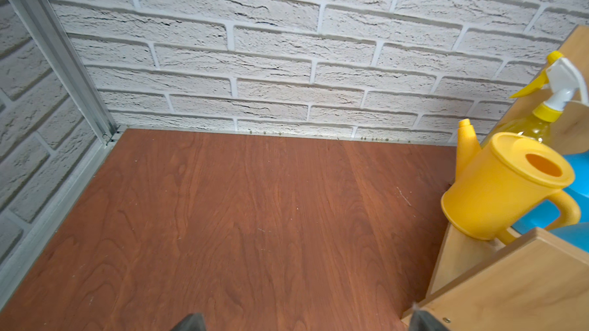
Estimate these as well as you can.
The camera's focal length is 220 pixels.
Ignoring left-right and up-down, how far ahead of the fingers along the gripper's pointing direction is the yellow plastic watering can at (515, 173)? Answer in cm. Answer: Still 18.2 cm.
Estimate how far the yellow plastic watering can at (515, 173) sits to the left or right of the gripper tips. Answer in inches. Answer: 9.7 in to the right, roughly.
